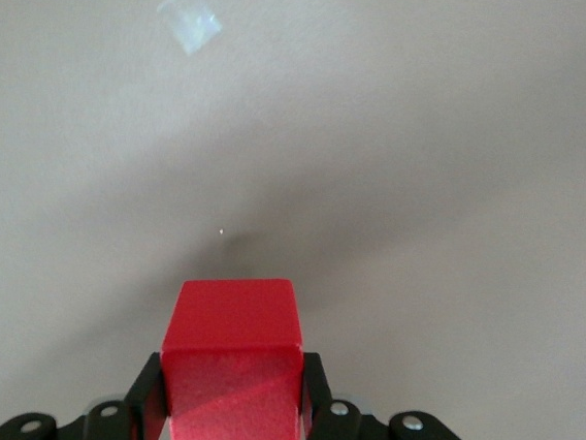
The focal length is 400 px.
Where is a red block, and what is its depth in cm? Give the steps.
Position in the image: (231, 347)
Edges: (162, 367), (302, 364)
Span in the image = √((302 - 162)² + (367 - 364)²) = 140 px
True span ≈ 4.8 cm
Distance = focal length · true span / span in the image = 400 · 4.8 / 140 = 13.7 cm
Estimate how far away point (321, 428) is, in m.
0.105
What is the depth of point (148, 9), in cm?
21.9
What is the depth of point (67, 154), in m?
0.235
